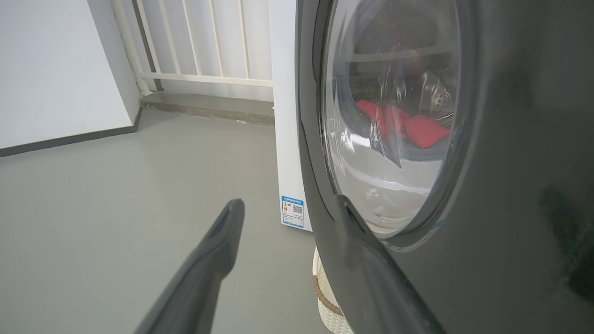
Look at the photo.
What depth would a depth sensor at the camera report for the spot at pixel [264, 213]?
I'd estimate 74.9 centimeters.

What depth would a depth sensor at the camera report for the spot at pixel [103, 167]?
I'd estimate 99.2 centimeters.

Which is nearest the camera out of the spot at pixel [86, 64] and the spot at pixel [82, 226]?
The spot at pixel [82, 226] is closest.

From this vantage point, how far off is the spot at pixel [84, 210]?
Maybe 76.6 centimeters.

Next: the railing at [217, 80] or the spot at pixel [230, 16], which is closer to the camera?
It looks like the spot at pixel [230, 16] is nearer.

